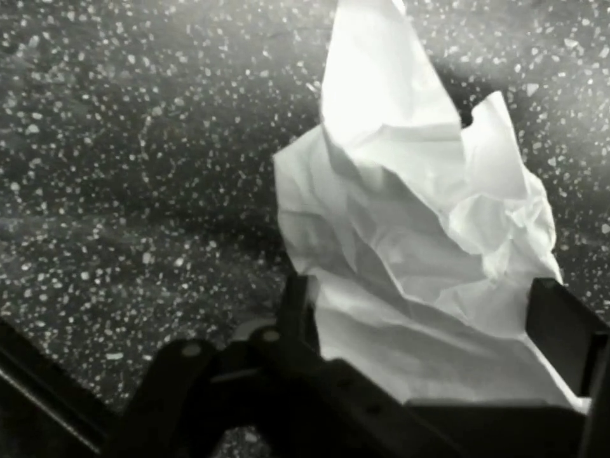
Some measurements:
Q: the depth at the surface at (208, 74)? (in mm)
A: 158 mm
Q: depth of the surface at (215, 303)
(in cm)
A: 17.8 cm
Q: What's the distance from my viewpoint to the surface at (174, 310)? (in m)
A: 0.180 m
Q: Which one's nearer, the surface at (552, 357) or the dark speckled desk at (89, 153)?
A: the surface at (552, 357)
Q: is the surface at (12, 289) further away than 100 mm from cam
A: yes
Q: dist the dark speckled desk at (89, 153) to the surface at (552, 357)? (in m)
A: 0.167 m
